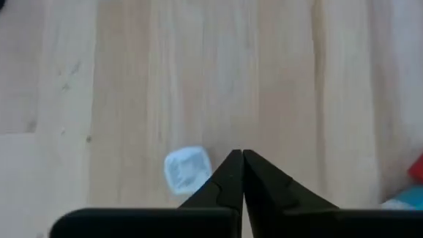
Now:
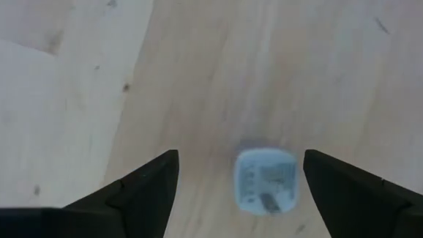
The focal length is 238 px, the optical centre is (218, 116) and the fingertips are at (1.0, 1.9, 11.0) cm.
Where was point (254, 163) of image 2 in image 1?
[175, 159]
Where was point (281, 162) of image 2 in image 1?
[193, 154]
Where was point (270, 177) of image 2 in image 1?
[188, 165]
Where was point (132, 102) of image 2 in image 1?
[95, 147]
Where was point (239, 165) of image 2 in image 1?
[166, 164]
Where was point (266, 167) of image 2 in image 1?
[184, 159]
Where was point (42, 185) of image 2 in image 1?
[43, 231]
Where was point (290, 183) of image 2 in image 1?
[203, 165]
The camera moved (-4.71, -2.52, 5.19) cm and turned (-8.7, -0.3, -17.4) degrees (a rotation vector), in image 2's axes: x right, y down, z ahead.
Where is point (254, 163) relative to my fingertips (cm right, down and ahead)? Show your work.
In image 1: (175, 159)
Lens distortion: small
Corrected for the turn = (175, 159) rotated by (8.7, 0.3, 17.4) degrees = (171, 109)
Parallax in x = 171 - 254 = -83 px
Pixels from centre = 171 - 218 = -47 px
Depth = (focal length * move right - pixels from centre * move ahead) / parallax = (238 * (-4.71) - (-47) * 5.19) / (-83) = (-1120.98 - (-243.93)) / (-83) = -877.05 / (-83) = 10.6 cm
Right of the camera = (x - centre x) * depth / focal length = (254 - 218) * 10.6 / 238 = 1.6 cm
Down from the camera = (y - centre y) * depth / focal length = (163 - 116) * 10.6 / 238 = 2.1 cm
Offset = (right, down, depth) - fingertips = (1.6, 2.1, 10.6) - (1.0, 1.9, 11.0) = (0.6, 0.2, -0.4) cm
Between the fingers? yes
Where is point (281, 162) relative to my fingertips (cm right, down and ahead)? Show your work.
In image 1: (193, 154)
Lens distortion: small
Corrected for the turn = (193, 154) rotated by (8.7, 0.3, 17.4) degrees = (190, 109)
Parallax in x = 190 - 281 = -91 px
Pixels from centre = 190 - 218 = -28 px
Depth = (focal length * move right - pixels from centre * move ahead) / parallax = (238 * (-4.71) - (-28) * 5.19) / (-91) = (-1120.98 - (-145.32)) / (-91) = -975.66 / (-91) = 10.7 cm
Right of the camera = (x - centre x) * depth / focal length = (281 - 218) * 10.7 / 238 = 2.8 cm
Down from the camera = (y - centre y) * depth / focal length = (162 - 116) * 10.7 / 238 = 2.1 cm
Offset = (right, down, depth) - fingertips = (2.8, 2.1, 10.7) - (1.0, 1.9, 11.0) = (1.8, 0.2, -0.3) cm
Between the fingers? yes
